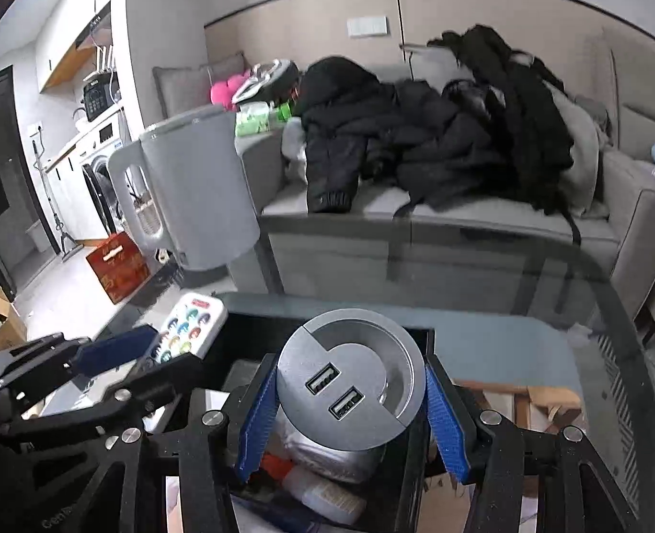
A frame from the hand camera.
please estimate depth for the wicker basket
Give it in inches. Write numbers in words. not in this picture
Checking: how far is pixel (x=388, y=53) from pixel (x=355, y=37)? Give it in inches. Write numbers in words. seven inches
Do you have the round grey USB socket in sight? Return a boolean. true
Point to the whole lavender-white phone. no whole lavender-white phone in this image
